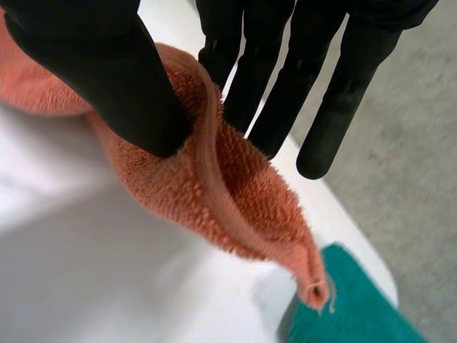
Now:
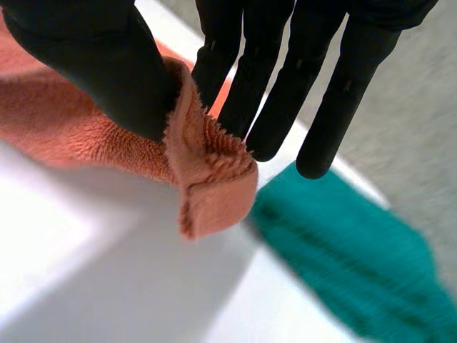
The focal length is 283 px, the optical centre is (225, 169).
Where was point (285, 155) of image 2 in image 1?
[315, 234]
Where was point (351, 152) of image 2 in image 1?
[371, 224]
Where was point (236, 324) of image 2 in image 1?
out of view
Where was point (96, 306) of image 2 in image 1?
out of view
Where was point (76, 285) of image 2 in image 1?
out of view
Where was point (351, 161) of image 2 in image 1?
[369, 233]
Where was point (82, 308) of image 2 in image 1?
out of view
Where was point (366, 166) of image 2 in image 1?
[383, 241]
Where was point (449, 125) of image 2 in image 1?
out of view
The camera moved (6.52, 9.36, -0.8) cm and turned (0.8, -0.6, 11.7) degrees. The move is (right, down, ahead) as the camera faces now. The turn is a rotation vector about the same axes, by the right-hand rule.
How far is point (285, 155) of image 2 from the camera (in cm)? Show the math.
Same point in image 1: (315, 234)
Lens distortion: small
Corrected for the turn = (315, 234) rotated by (-0.8, 0.6, -11.7) degrees = (330, 218)
Shift in y = 218 - 155 = 63 px
Pixels from centre = 218 - 169 = 49 px
Depth = (focal length · move down - pixels from centre · move ahead) / shift = (283 · 9.36 - 49 · (-0.8)) / 63 = (2648.88 - (-39.2)) / 63 = 2688.08 / 63 = 42.7 cm
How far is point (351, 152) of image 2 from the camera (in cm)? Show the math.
Same point in image 1: (371, 224)
Lens distortion: small
Corrected for the turn = (371, 224) rotated by (-0.8, 0.6, -11.7) degrees = (384, 197)
Shift in y = 197 - 152 = 45 px
Pixels from centre = 197 - 169 = 28 px
Depth = (focal length · move down - pixels from centre · move ahead) / shift = (283 · 9.36 - 28 · (-0.8)) / 45 = (2648.88 - (-22.4)) / 45 = 2671.28 / 45 = 59.4 cm
